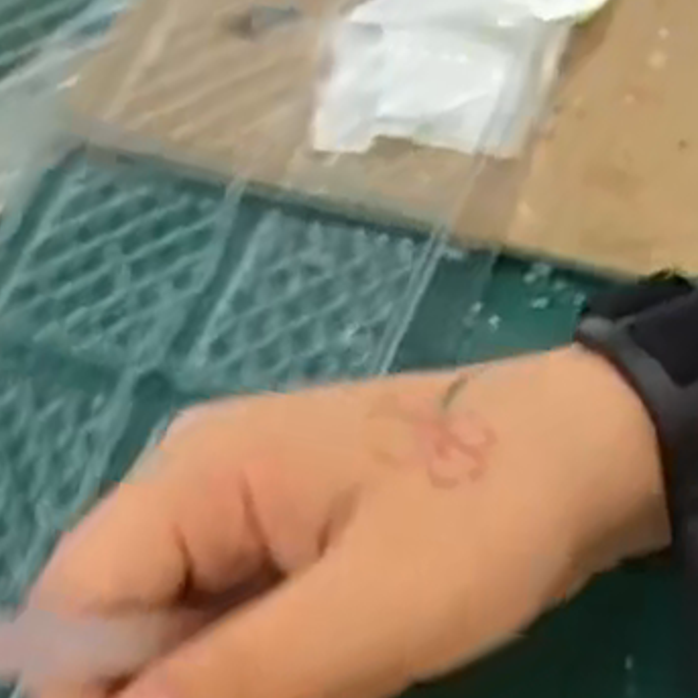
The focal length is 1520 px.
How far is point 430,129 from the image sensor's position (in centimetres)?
44.5

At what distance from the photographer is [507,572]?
26.3 cm

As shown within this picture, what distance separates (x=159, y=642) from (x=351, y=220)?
18.9 centimetres

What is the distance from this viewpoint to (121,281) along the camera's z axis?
0.42 metres

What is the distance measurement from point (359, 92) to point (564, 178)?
0.07 meters

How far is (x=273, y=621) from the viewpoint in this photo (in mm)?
254

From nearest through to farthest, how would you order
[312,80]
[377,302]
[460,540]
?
[460,540], [377,302], [312,80]

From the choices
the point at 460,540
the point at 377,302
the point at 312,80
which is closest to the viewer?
the point at 460,540

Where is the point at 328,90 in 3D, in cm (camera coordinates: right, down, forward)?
(-0.6, -7.6, 45.4)

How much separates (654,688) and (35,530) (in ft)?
0.50

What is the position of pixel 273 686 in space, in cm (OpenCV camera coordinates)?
(-1.3, 5.7, 25.3)

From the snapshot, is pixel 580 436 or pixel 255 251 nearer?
pixel 580 436

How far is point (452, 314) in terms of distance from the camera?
41.7 centimetres

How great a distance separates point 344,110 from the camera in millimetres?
451

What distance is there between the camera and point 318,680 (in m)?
0.25

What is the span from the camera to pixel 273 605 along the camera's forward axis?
10.08 inches

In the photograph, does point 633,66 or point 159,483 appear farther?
point 633,66

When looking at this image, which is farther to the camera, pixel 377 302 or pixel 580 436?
pixel 377 302

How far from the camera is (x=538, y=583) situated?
0.872ft

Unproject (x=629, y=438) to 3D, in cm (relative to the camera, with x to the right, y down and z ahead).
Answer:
(5.2, 1.7, 28.2)

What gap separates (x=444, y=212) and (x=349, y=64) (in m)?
0.07

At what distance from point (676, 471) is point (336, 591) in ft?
0.24

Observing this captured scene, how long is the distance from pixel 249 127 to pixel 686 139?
126mm
